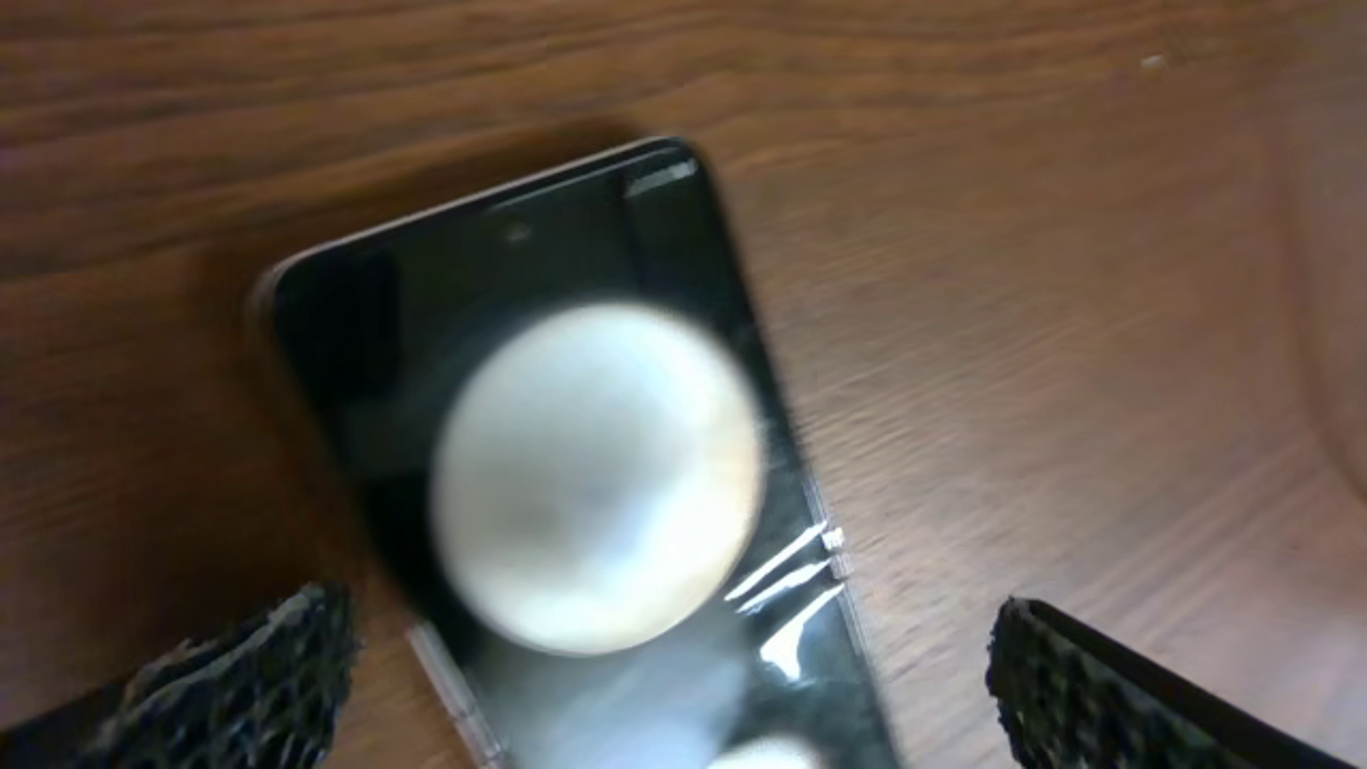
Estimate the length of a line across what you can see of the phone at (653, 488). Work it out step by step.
Actual span ≈ 6.9 cm
Opposite edges: (397, 582), (793, 438)
Apparent span = √((793 − 397)² + (582 − 438)²) = 421 px
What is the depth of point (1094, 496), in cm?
18.5
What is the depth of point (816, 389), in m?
0.14
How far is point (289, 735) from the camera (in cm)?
8.2
